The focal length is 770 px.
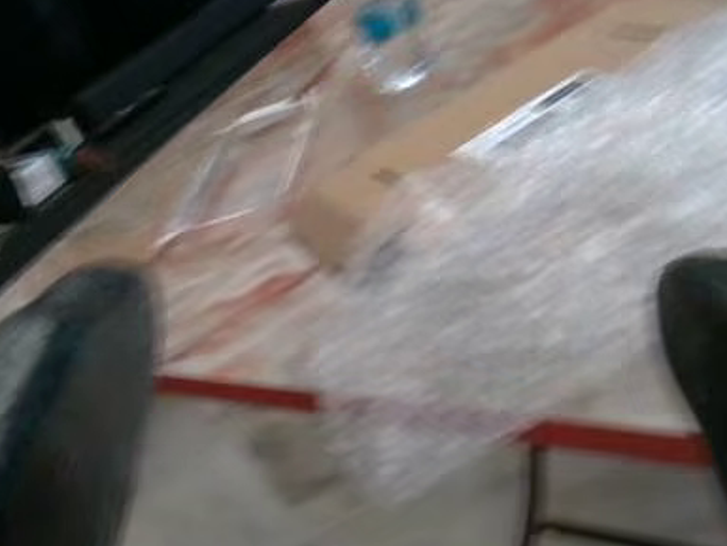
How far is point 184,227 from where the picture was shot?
60.1 cm

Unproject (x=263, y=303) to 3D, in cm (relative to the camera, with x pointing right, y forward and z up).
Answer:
(-6.0, 45.3, -1.8)

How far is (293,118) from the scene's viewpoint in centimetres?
71.3

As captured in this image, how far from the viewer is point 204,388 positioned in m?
0.407

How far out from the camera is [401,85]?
65.5cm

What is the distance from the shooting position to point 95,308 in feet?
0.255

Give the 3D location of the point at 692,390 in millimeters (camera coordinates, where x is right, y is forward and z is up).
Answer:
(39, 94, -14)

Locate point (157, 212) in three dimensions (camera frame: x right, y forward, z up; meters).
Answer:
(-0.178, 0.653, 0.051)

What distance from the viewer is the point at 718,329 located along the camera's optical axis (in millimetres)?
88

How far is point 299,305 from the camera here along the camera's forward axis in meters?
0.430

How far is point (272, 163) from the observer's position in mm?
638

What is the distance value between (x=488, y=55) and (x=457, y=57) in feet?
0.105

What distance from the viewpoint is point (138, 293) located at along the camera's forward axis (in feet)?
0.290
